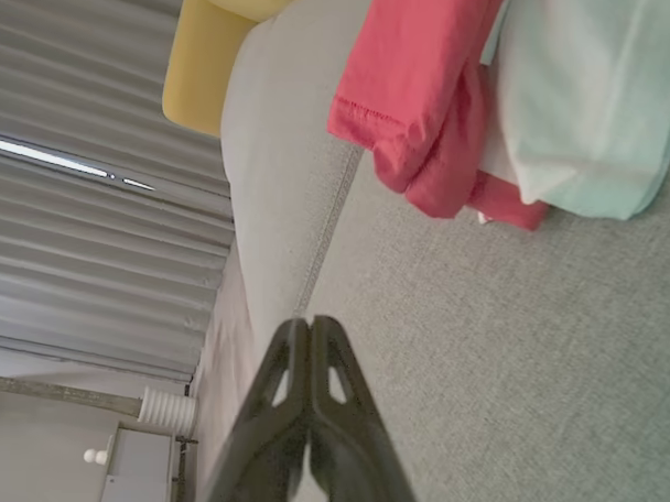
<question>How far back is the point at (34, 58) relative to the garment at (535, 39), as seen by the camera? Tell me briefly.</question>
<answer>About 3.10 metres.</answer>
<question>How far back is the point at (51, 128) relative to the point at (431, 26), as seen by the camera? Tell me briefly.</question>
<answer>About 3.23 metres.</answer>
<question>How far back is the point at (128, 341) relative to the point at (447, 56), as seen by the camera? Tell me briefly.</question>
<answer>About 3.80 metres.</answer>
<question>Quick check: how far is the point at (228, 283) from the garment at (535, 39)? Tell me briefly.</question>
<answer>Roughly 3.49 metres in a straight line.</answer>
